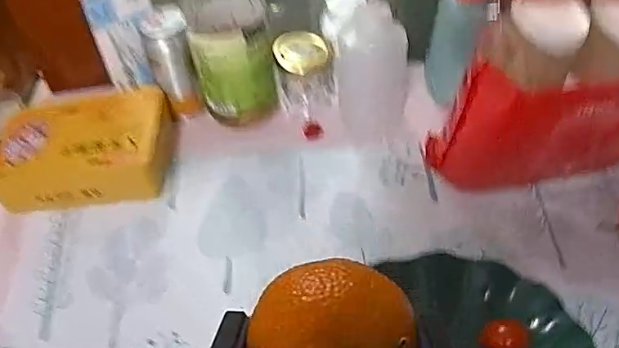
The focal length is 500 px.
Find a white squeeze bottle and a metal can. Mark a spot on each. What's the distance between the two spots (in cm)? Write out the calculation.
White squeeze bottle: at (370, 46), depth ≈ 39.9 cm
Metal can: at (165, 50), depth ≈ 43.0 cm
Offset across the image ≈ 18.3 cm
Depth offset = 43.0 − 39.9 = 3.1 cm
Distance = √(offset across the image² + depth offset²) = √(18.3² + 3.1²) = 18.6 cm
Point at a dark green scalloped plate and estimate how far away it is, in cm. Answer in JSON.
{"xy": [460, 294], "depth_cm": 36.0}
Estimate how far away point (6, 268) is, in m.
0.399
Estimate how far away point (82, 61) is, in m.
0.505
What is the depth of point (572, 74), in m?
0.300
